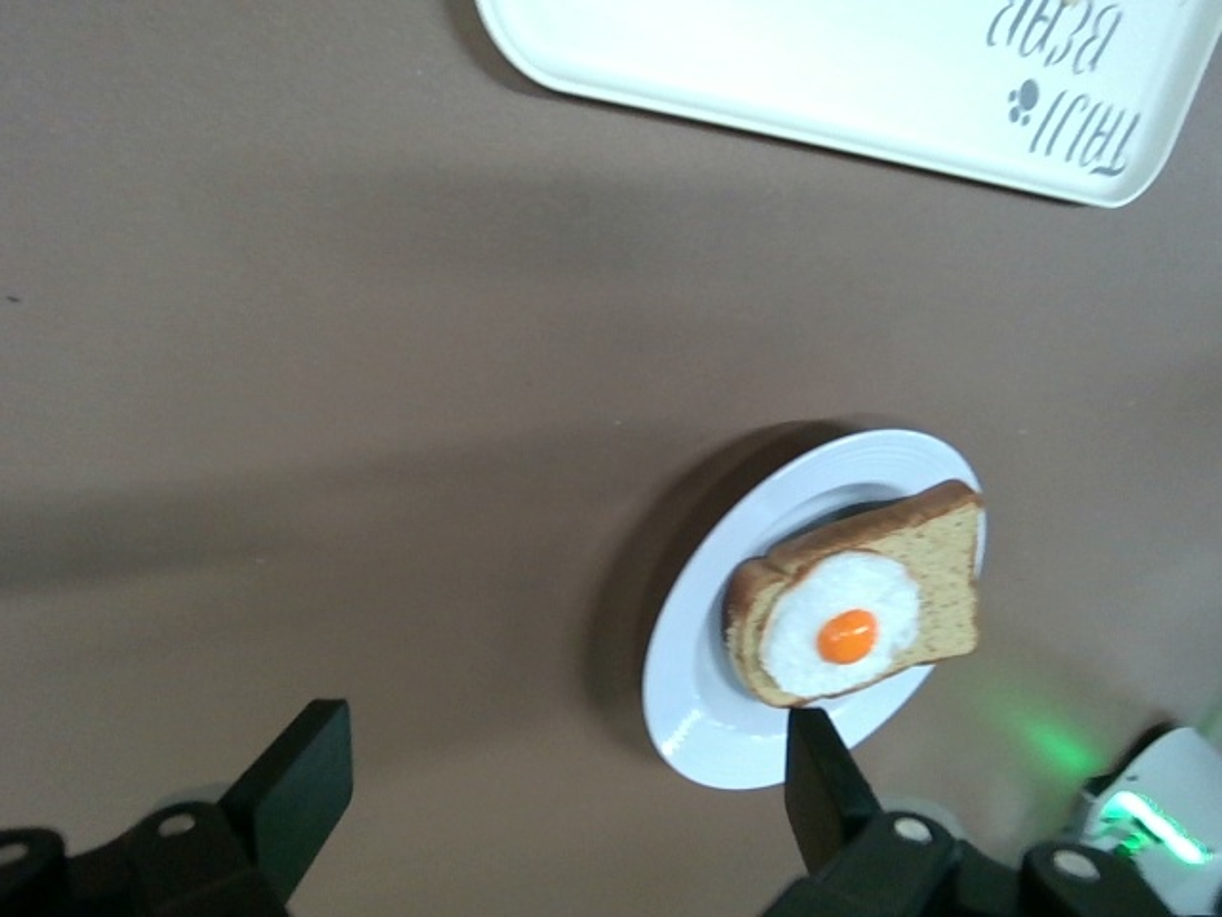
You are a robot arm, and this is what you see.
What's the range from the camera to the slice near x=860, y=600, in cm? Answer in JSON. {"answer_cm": 37.6}
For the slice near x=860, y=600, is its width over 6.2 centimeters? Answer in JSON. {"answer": true}
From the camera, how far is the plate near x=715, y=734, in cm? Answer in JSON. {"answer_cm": 39.3}
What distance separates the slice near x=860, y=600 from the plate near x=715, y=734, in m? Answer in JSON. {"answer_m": 0.105}
